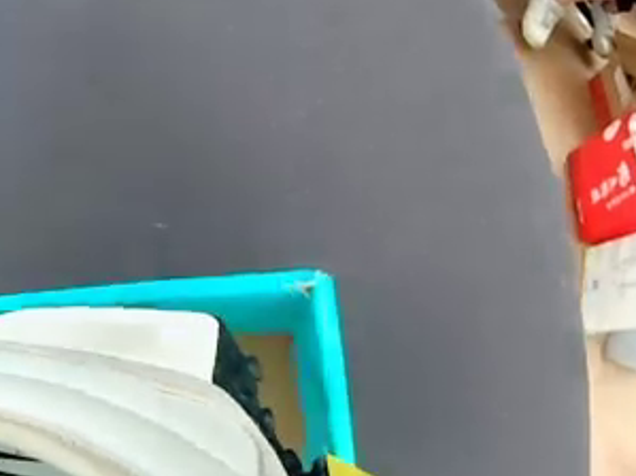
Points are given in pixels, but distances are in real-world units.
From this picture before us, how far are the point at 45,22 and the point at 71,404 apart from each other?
443 millimetres

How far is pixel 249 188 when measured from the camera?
324mm

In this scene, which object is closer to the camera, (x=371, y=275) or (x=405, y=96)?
(x=371, y=275)

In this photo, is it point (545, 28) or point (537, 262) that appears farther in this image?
point (545, 28)

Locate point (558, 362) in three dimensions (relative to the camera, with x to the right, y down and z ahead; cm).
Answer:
(19.6, 9.5, 31.6)

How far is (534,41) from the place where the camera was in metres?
1.314

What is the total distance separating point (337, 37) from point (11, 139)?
0.972ft

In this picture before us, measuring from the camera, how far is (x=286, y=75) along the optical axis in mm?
353

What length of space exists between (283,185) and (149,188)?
10.0 centimetres

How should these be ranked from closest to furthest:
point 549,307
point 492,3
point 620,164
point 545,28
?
point 549,307
point 492,3
point 620,164
point 545,28

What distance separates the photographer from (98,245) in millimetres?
302

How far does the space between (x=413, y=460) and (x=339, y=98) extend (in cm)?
28.1

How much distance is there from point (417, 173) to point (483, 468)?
23.2cm

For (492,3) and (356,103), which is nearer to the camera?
(356,103)

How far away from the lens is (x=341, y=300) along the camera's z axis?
310 mm

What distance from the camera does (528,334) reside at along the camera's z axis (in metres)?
0.319

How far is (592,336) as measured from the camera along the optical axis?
3.671 ft

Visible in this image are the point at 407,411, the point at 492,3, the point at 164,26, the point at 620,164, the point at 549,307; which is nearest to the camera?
the point at 407,411

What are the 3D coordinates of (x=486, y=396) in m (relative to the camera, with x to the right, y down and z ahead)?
(0.127, 0.115, 0.304)

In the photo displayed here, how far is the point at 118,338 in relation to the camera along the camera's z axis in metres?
0.104

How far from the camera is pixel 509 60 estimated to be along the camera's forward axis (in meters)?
0.388

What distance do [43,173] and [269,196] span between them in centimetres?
18.6

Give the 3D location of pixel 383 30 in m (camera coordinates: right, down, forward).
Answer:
(0.061, -0.190, 0.378)
